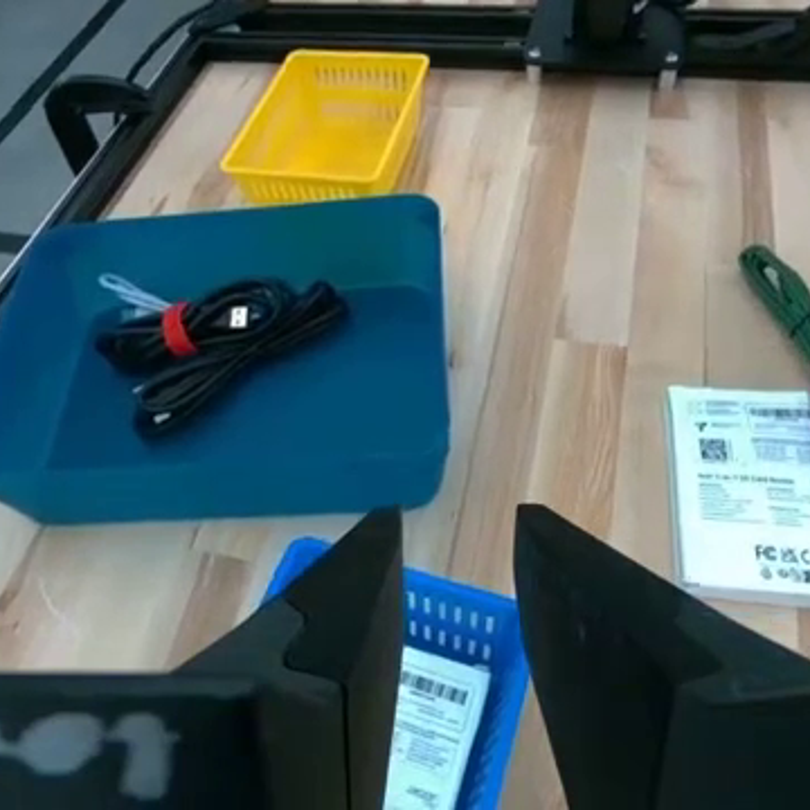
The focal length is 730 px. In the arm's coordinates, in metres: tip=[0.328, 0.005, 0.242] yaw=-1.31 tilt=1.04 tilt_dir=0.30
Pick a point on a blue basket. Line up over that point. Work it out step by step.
Blue basket: at (462, 628)
Going straight down, the gripper lands: below the picture
Offset right in the picture ~ 0.002 m
Offset up in the picture ~ 0.074 m
Picture right, in the arm's axes = (cos(yaw), sin(yaw)) = (cos(-1.31), sin(-1.31)) = (0.258, -0.966)
Picture up, in the arm's axes = (-sin(yaw), cos(yaw)) = (0.966, 0.258)
Move = offset right * picture right + offset up * picture up = 0.002 * (0.258, -0.966) + 0.074 * (0.966, 0.258) = (0.072, 0.017) m
New position = tip + move = (0.328, 0.005) + (0.072, 0.017) = (0.400, 0.022) m
Length of the move = sqrt(0.072**2 + 0.017**2) = 0.074 m
Lined up before moving (within 0.02 m)? 0.074 >= 0.02, so no
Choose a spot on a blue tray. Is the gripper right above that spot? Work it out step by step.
Blue tray: at (37, 435)
Going straight down, the gripper lands: below the picture
Offset right in the picture ~ -0.241 m
Offset up in the picture ~ 0.209 m
Picture right, in the arm's axes = (cos(yaw), sin(yaw)) = (cos(-1.31), sin(-1.31)) = (0.258, -0.966)
Picture up, in the arm's axes = (-sin(yaw), cos(yaw)) = (0.966, 0.258)
Move = offset right * picture right + offset up * picture up = -0.241 * (0.258, -0.966) + 0.209 * (0.966, 0.258) = (0.140, 0.287) m
New position = tip + move = (0.328, 0.005) + (0.140, 0.287) = (0.468, 0.292) m
Length of the move = sqrt(0.140**2 + 0.287**2) = 0.319 m
Lined up (within 0.02 m)? 0.319 >= 0.02, so no
